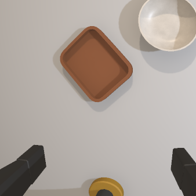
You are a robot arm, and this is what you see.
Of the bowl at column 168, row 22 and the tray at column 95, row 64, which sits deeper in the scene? the tray
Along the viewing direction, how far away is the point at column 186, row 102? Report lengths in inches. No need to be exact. ~14 in
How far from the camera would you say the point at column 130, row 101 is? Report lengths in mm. ~389 mm
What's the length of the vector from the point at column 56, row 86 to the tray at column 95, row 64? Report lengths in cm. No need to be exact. ~11 cm
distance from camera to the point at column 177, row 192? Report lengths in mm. ~389 mm
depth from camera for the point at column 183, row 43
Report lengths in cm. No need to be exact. ~32 cm
